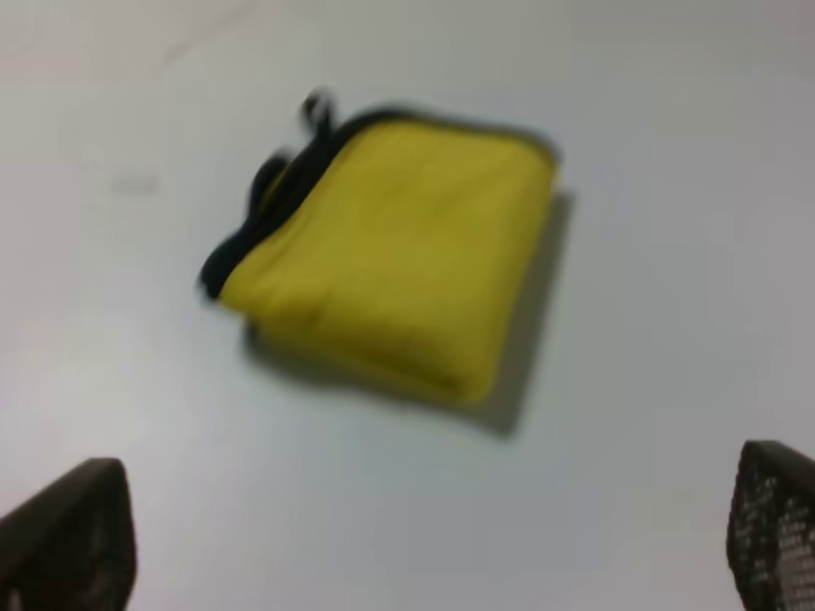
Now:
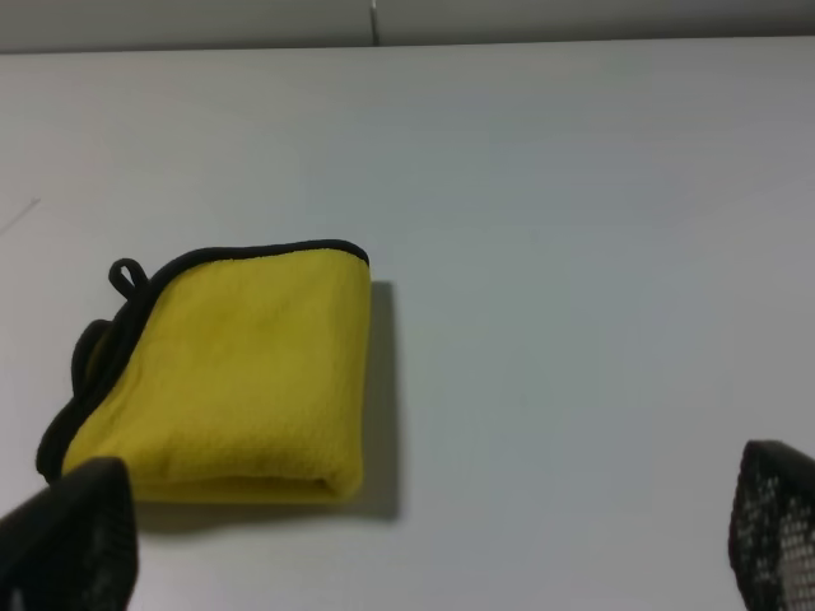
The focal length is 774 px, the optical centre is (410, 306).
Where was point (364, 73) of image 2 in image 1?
out of view
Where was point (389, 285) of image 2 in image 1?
[571, 199]
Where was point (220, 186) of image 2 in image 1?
[427, 45]
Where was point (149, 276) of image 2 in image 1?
[340, 122]
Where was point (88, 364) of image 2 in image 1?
[265, 194]
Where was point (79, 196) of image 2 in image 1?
[288, 19]
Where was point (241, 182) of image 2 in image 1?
[448, 46]
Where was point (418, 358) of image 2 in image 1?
[578, 283]
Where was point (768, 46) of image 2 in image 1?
out of view
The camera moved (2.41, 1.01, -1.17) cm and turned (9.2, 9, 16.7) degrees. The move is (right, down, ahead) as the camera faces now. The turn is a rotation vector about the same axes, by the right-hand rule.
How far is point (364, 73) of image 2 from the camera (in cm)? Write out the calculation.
Same point in image 1: out of view, so can't triangulate
Depth by eye ≈ 63.0 cm
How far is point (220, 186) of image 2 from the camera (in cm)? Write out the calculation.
Same point in image 1: (427, 45)
Lens distortion: small
Without the rotation = (427, 45) rotated by (-9.2, -9, -16.7) degrees = (251, 196)
Shift in x = 251 - 220 = 31 px
Pixels from centre = 251 - 410 = -159 px
Depth = (focal length · move right - pixels from centre · move ahead) / shift = (774 · 2.41 - (-159) · (-1.17)) / 31 = (1865.34 - 186.03) / 31 = 1679.31 / 31 = 54.2 cm
